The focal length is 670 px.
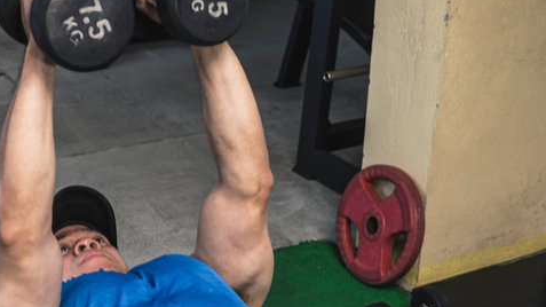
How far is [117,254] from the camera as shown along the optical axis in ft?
4.72

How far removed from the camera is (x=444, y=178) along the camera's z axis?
202cm

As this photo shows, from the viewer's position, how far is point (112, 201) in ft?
8.51

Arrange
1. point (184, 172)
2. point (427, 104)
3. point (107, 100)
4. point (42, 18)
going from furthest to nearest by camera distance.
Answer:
point (107, 100), point (184, 172), point (427, 104), point (42, 18)

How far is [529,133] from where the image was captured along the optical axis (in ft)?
7.06

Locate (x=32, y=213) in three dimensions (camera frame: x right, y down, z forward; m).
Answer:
(-0.38, 0.10, 1.05)

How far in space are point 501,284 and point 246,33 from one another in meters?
3.49

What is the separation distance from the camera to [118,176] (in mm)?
2821

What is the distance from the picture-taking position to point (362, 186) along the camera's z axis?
86.2 inches

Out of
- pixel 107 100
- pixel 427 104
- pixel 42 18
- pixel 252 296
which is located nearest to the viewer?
pixel 42 18

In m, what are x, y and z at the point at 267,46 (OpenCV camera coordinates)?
(-0.04, -0.77, 4.91)

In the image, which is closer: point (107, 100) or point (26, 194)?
point (26, 194)

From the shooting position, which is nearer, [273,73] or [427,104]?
[427,104]

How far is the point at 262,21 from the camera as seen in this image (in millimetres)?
5618

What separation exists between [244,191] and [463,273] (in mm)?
1157

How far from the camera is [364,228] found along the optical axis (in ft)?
7.05

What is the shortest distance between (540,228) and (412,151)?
0.65 metres

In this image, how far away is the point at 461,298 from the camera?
209 cm

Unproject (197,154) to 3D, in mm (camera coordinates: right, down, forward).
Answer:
(-348, 3, 3080)

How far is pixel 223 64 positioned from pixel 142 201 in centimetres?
148

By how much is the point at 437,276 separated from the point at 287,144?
123 cm

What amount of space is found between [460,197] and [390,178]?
221 millimetres

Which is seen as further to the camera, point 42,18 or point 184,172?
point 184,172
